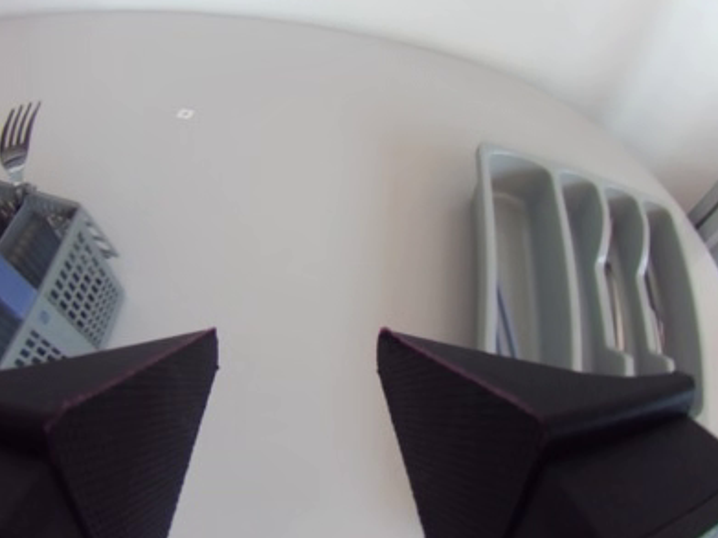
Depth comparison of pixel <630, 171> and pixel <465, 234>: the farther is pixel <630, 171>.
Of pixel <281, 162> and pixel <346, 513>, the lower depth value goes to pixel <346, 513>.
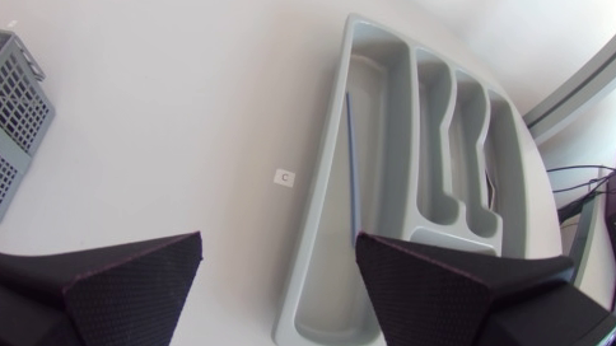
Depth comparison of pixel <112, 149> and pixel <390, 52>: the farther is pixel <390, 52>.
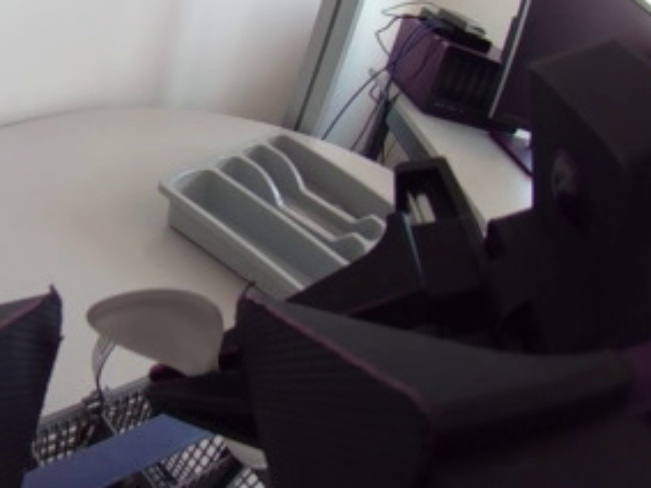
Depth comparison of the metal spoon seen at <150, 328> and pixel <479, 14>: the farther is pixel <479, 14>.
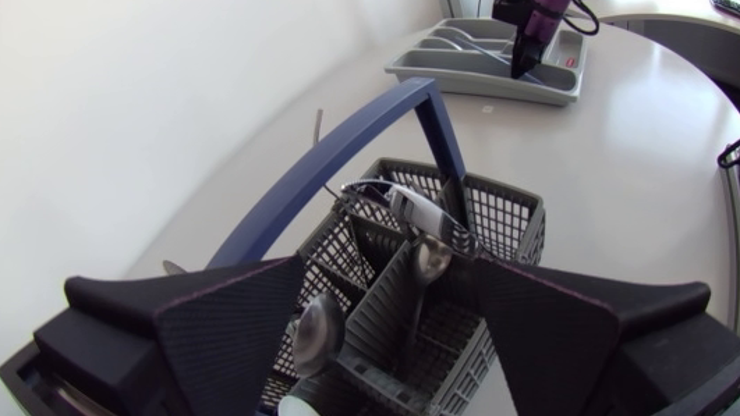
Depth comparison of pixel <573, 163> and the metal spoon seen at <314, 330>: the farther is pixel <573, 163>.
